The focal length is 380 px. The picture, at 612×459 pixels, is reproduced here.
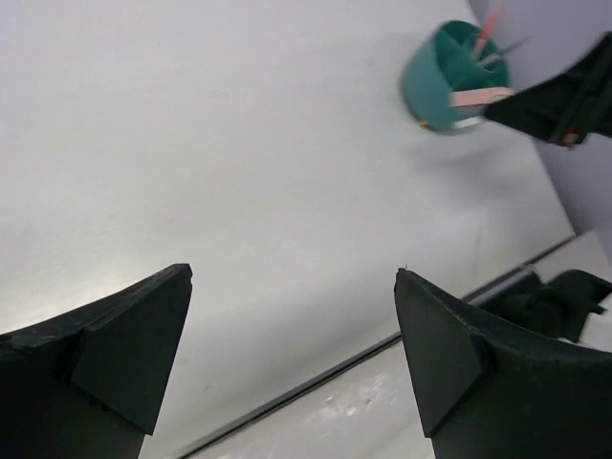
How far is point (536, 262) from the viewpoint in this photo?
64.1 cm

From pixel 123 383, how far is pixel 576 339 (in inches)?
20.80

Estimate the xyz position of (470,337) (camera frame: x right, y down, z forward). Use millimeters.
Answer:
(35, 22, 80)

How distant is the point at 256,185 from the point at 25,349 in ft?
1.42

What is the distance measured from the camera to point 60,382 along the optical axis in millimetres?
73

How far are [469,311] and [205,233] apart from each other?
0.39m

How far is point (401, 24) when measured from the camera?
65.9cm

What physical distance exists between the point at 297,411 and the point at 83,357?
1.330 feet

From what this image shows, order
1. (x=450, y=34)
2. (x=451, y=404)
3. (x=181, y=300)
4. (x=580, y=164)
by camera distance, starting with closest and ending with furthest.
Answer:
(x=451, y=404) < (x=181, y=300) < (x=450, y=34) < (x=580, y=164)

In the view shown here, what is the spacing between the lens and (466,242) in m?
0.60

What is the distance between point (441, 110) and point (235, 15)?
33.2cm

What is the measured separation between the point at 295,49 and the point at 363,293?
1.229ft

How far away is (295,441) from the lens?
430 mm

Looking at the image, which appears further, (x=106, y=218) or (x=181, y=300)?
(x=106, y=218)

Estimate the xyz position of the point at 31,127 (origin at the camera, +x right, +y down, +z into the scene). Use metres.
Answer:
(-0.304, -0.116, 0.410)

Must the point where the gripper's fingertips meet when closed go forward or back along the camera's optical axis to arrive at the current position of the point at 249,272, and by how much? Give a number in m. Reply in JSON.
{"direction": "forward", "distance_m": 0.311}

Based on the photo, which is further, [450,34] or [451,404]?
[450,34]

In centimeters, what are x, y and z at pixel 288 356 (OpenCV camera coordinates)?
(-2.1, 14.9, 45.4)

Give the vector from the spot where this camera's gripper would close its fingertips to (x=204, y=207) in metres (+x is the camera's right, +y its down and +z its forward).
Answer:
(-0.118, -0.047, 0.309)

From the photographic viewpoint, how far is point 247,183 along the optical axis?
0.49 m

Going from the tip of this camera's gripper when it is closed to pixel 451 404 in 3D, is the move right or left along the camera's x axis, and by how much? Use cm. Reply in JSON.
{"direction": "right", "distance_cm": 4.1}

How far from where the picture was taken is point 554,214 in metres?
0.69

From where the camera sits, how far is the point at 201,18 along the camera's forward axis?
51.9 centimetres

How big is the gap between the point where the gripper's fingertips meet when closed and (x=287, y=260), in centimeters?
33.3

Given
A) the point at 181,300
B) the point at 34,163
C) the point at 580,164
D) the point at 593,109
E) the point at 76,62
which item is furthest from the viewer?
the point at 580,164

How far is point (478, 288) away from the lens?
58.5cm

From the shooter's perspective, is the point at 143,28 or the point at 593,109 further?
the point at 143,28
